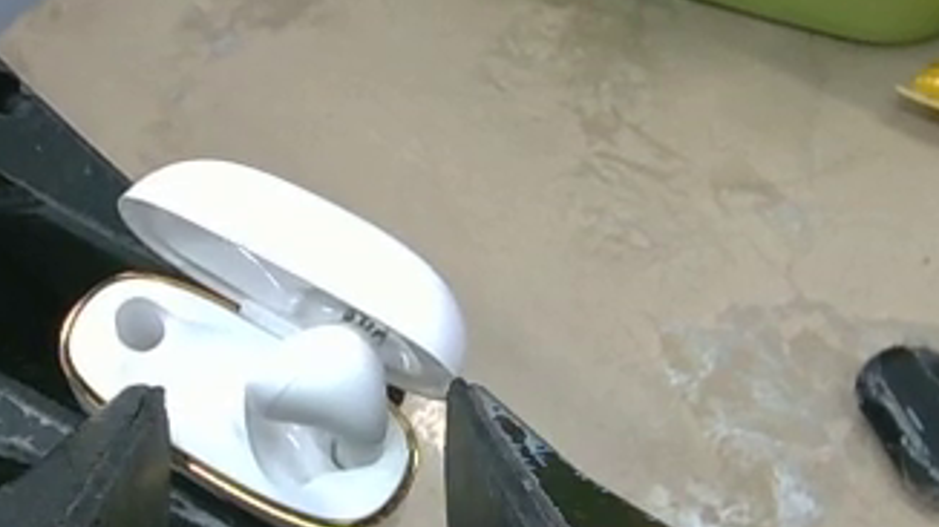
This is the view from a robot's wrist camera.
3D dist the white earbud near 315,410 to the charging case near 272,254 - 2 cm
the white earbud depth (from camera) - 15 cm
the white earbud_width - 2 cm
the charging case depth estimate - 15 cm
